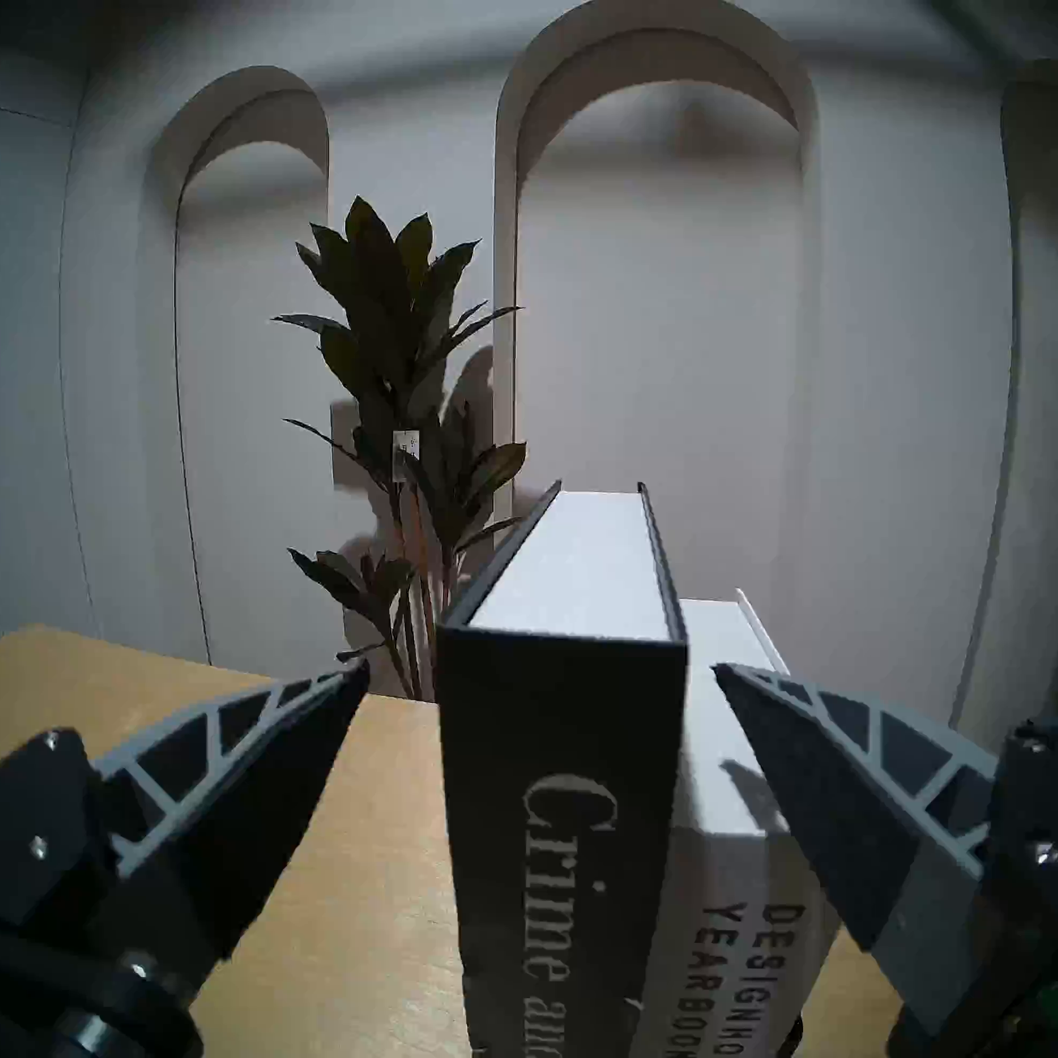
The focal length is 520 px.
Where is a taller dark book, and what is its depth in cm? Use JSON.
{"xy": [561, 651], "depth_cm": 7.9}
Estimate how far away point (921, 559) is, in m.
1.21
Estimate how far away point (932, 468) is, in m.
1.17
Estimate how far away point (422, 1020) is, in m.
0.25
